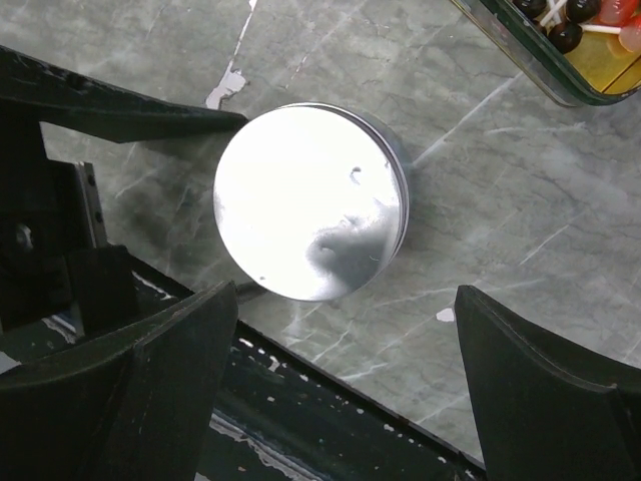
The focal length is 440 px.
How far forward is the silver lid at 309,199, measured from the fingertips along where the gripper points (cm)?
~4.4 cm.
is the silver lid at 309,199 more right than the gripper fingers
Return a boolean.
False
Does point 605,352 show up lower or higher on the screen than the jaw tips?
Lower.
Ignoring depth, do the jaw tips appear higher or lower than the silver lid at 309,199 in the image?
Lower.
